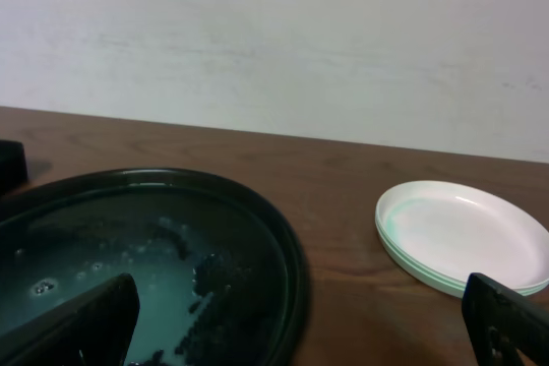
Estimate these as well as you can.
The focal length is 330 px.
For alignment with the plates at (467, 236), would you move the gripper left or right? right
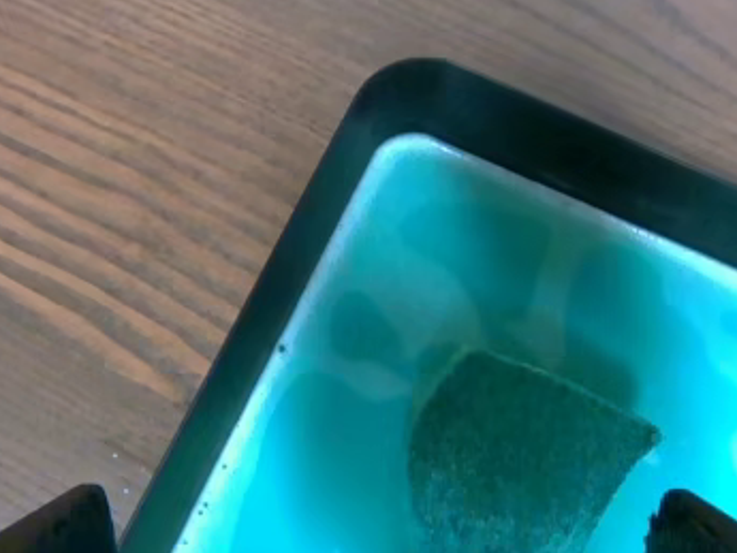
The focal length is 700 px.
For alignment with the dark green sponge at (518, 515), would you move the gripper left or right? right
